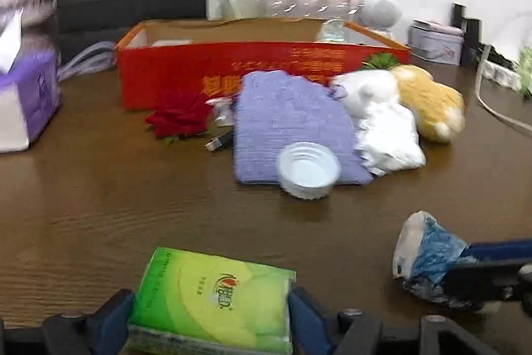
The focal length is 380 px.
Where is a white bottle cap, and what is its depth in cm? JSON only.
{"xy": [309, 170], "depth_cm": 24.4}
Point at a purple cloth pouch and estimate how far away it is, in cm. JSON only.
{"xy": [287, 127], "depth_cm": 28.8}
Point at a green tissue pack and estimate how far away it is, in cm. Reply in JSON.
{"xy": [215, 305], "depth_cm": 13.8}
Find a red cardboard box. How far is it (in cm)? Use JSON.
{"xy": [261, 65], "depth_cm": 37.4}
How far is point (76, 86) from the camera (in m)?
0.497
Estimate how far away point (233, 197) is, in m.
0.252
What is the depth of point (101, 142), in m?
0.331
